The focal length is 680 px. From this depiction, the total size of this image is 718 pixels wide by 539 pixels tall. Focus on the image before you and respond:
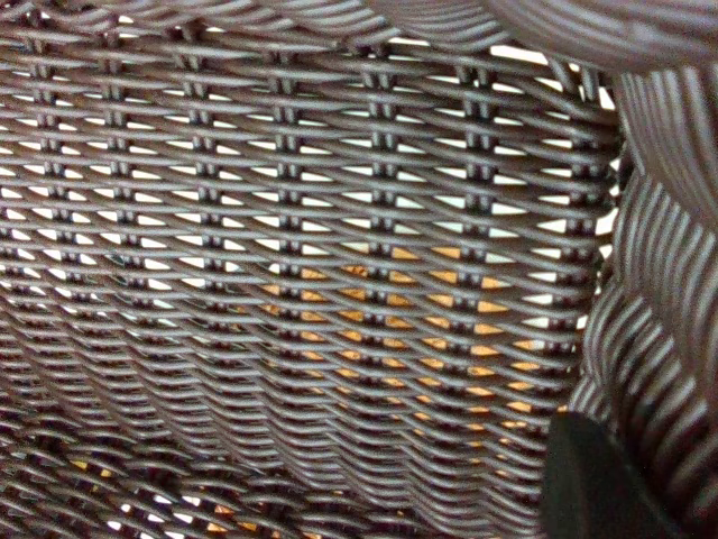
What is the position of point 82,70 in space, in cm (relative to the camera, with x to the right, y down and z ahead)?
(-7.7, -5.8, 19.5)

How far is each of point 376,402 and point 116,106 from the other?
11.5cm

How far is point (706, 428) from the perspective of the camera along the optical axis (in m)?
0.110

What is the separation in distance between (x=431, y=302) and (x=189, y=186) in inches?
3.04

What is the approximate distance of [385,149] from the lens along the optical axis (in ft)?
0.565

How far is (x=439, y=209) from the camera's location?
176 millimetres

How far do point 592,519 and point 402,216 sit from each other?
102 mm

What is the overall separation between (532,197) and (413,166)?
30 millimetres

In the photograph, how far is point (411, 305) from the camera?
190 mm

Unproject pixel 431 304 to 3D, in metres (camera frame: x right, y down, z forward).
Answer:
(0.022, 0.008, 0.188)

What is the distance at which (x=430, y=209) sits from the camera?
0.578 feet

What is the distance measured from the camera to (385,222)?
7.11 inches

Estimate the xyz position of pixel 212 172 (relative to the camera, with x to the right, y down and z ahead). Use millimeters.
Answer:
(-40, -29, 194)

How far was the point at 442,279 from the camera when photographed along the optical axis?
0.184 m

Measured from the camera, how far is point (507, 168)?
16.8cm

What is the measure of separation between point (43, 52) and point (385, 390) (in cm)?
13.9

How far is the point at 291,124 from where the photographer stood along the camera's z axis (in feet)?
0.589
